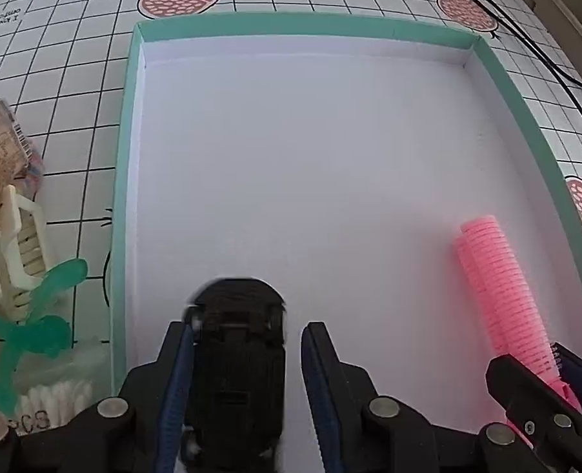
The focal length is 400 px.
So how far away from us is the black toy car at pixel (x=238, y=383) in this picture?
Answer:
0.115 meters
What depth would a depth sensor at the camera report for pixel (x=558, y=50)?
Answer:
0.307 meters
At what distance from the camera does pixel (x=210, y=424) appear?
Answer:
0.112 meters
What's the camera's distance to pixel (x=546, y=323)?
Answer:
0.176 meters
Which of these is closer to the viewer: pixel (x=93, y=249) or pixel (x=357, y=123)?
Answer:
pixel (x=93, y=249)
depth from camera for pixel (x=384, y=422)
Answer:
0.074 meters
